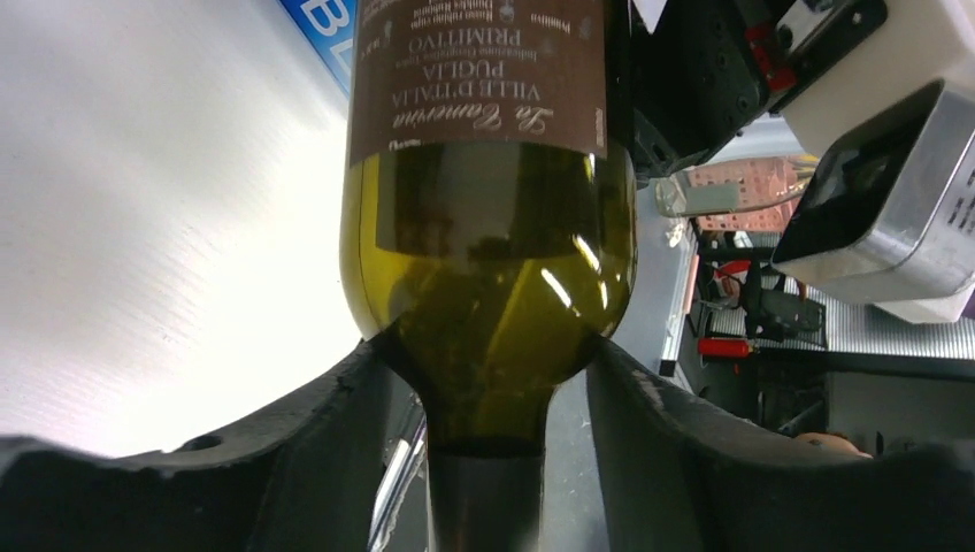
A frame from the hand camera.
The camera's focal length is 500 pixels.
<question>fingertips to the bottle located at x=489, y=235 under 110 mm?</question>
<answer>Yes</answer>
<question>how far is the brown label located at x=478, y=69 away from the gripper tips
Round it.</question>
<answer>8 cm</answer>
